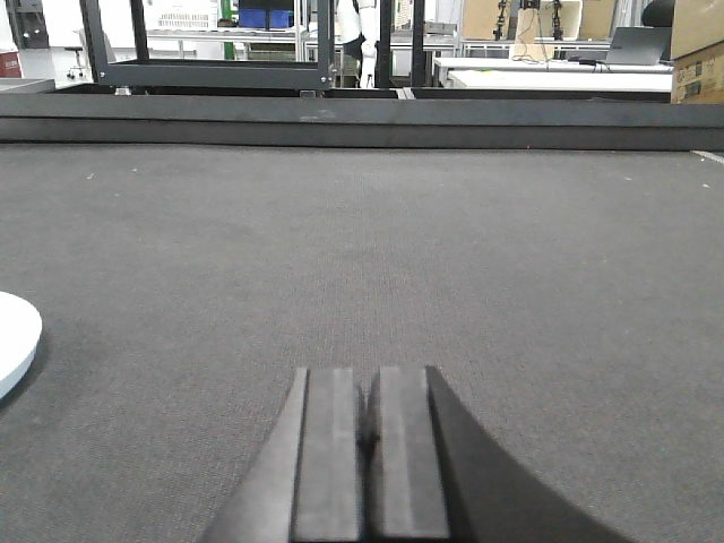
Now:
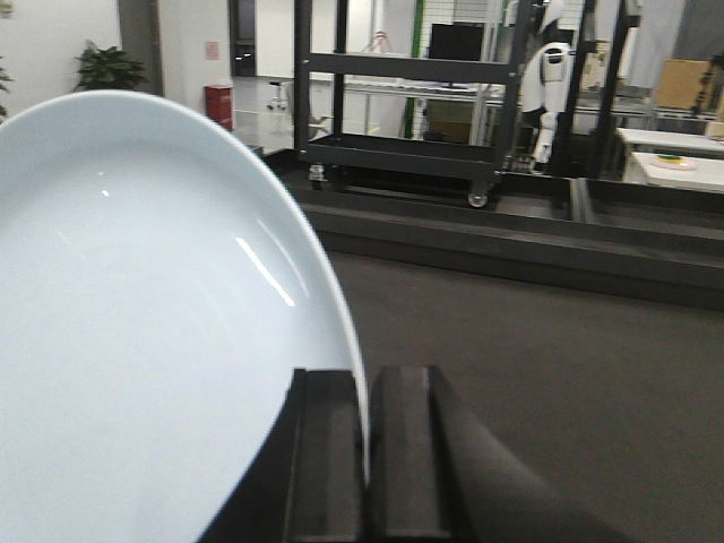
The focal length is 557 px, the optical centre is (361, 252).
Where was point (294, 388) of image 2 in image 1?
on the gripper
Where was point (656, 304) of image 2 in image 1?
[490, 150]
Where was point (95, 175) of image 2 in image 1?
out of view
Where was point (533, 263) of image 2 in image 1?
[369, 125]
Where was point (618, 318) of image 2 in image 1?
[457, 161]
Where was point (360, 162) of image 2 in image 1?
[173, 79]
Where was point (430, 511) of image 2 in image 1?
on the gripper
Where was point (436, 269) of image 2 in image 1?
[268, 148]
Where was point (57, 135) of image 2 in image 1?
out of view
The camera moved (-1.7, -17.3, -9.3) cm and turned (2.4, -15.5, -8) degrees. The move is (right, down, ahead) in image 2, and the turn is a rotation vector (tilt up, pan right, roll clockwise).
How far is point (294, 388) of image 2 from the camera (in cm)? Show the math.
Match in image 1: it moves with the camera, so can't triangulate
Estimated depth ≈ 10.3 cm
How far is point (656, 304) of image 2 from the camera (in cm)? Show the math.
Match in image 1: (490, 150)
Lens distortion: small
With the camera's turn undone = (490, 150) rotated by (-2.4, 15.5, 8) degrees = (675, 196)
Shift in y = 196 - 304 = -108 px
Pixels from centre = 196 - 252 = -56 px
Depth = (focal length · move down - pixels from centre · move ahead) / shift = (557 · (-17.3) - (-56) · (-9.3)) / (-108) = (-9636.1 - 520.8) / (-108) = -10156.9 / (-108) = 94.0 cm
